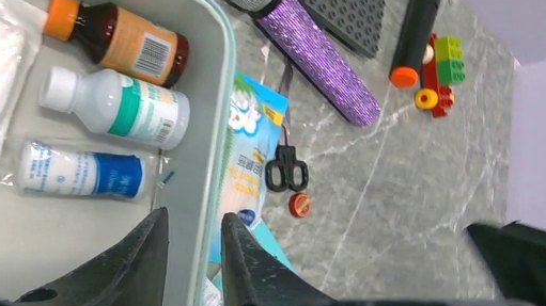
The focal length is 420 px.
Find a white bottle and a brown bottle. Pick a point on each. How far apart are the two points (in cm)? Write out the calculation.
White bottle: pixel (117, 103), depth: about 27.9 cm
Brown bottle: pixel (123, 42), depth: about 28.6 cm
Offset in the image plane: about 4.4 cm
Depth offset = 28.6 - 27.9 = 0.7 cm
Straight-line distance = sqrt(offset in the image plane^2 + depth offset^2) = sqrt(4.4^2 + 0.7^2) = 4.5 cm
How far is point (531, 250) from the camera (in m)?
0.24
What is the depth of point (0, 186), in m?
0.27
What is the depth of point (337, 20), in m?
0.47
